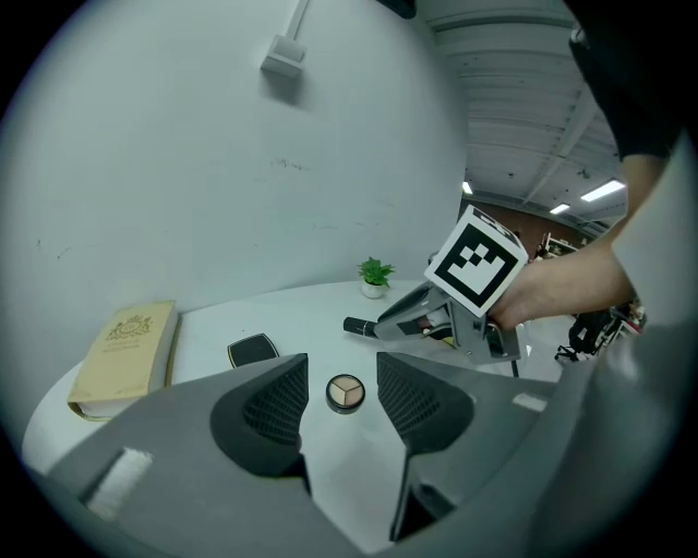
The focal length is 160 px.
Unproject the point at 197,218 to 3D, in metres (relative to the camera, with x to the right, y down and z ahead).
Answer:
(-0.284, -0.114, 0.245)

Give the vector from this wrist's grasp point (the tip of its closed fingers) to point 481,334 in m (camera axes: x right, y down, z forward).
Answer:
(0.119, 0.000, 0.013)

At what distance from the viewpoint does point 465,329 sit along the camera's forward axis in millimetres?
131

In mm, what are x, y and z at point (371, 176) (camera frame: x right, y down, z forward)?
(92, -352, 513)

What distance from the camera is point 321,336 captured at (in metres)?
0.292

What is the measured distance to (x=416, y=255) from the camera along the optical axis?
3.327 feet

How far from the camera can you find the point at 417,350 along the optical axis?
0.278 meters

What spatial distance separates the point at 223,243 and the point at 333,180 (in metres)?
0.327

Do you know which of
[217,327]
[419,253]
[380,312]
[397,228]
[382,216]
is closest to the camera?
[217,327]

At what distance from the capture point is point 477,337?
0.128m

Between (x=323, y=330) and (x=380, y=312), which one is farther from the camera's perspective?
(x=380, y=312)

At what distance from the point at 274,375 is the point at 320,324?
0.857 feet

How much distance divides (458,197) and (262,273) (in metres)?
1.915

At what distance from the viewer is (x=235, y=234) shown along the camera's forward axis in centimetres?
30.8

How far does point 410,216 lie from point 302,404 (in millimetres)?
894

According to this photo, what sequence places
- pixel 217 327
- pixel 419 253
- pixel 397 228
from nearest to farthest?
pixel 217 327 → pixel 397 228 → pixel 419 253

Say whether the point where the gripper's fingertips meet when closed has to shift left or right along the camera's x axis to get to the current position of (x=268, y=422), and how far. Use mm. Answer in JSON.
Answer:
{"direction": "left", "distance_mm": 42}

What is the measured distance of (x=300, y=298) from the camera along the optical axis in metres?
0.405

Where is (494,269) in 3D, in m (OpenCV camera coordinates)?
(0.119, -0.006, 0.104)

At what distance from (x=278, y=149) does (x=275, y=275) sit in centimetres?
30.2

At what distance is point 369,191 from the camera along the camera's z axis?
0.532 m

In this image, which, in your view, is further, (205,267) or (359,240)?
(359,240)

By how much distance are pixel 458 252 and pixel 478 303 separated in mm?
47

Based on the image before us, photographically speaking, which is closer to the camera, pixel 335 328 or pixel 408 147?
pixel 335 328

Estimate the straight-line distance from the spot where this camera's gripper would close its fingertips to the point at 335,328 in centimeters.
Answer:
21.3

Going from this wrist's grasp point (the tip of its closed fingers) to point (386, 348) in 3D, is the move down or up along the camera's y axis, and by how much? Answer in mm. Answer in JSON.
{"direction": "down", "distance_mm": 76}

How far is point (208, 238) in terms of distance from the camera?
0.272 m
